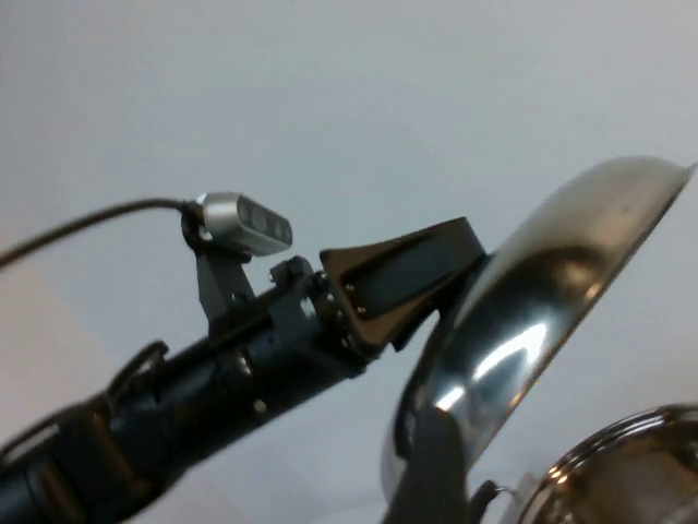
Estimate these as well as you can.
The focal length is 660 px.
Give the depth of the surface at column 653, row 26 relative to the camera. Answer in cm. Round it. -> 58 centimeters
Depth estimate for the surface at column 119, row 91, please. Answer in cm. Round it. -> 79 centimeters
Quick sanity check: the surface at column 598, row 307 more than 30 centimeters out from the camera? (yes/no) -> yes
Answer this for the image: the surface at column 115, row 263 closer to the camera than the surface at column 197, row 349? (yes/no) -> no
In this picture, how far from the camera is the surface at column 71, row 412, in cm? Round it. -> 34 centimeters
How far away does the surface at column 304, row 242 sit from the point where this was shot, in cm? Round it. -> 80 centimeters
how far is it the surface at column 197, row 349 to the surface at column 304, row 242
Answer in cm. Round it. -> 48 centimeters
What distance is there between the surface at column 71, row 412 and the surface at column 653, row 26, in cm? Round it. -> 55 centimeters
